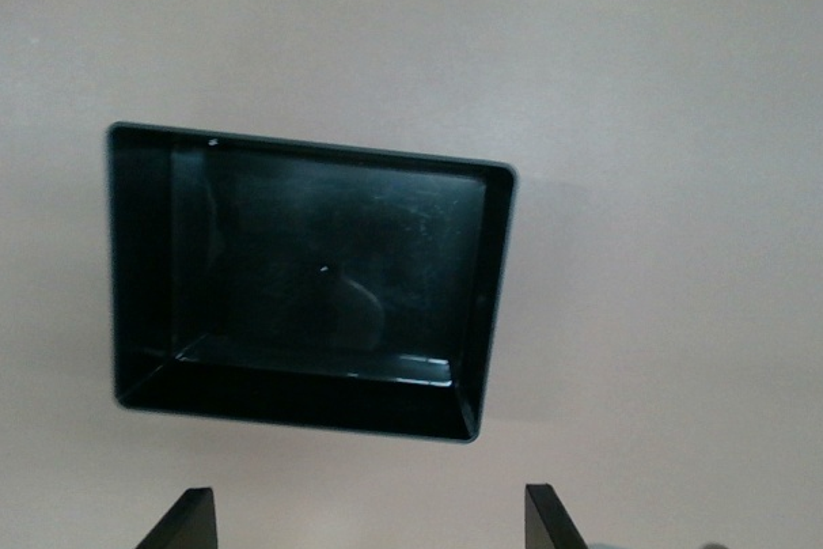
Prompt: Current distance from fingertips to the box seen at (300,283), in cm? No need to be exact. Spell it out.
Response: thirty-eight centimetres

